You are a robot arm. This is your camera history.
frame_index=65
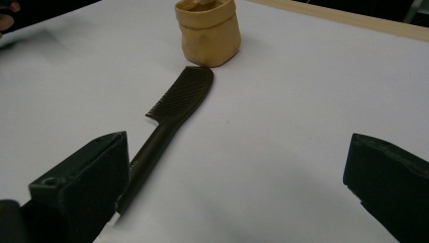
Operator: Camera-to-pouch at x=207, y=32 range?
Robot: Looks like 26.7 cm.
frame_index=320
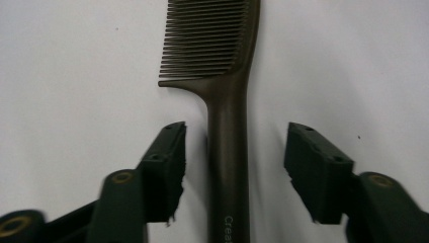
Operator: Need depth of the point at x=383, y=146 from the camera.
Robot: About 11.0 cm from the camera.
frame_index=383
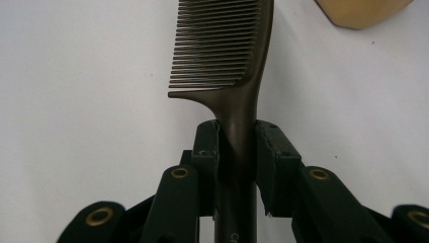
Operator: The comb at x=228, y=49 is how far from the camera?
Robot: Somewhere near 9.7 cm.
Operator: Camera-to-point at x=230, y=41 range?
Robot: 9.8 cm, roughly.
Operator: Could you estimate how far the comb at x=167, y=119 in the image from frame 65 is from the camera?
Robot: Roughly 23.7 cm from the viewpoint.
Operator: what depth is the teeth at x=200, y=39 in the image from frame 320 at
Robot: 12.1 cm or so.
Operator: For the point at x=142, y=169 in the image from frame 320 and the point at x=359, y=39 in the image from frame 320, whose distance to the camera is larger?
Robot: The point at x=359, y=39 in the image from frame 320 lies farther out.
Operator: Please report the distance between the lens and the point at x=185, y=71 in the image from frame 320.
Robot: About 11.8 cm from the camera.
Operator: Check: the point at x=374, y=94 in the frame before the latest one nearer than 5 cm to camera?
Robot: no
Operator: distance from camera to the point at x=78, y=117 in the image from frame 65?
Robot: The depth is 27.1 cm.
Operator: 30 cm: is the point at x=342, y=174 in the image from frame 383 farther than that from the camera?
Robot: no
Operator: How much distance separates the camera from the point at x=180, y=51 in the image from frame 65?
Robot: The point at x=180, y=51 in the image from frame 65 sits about 34.4 cm away.
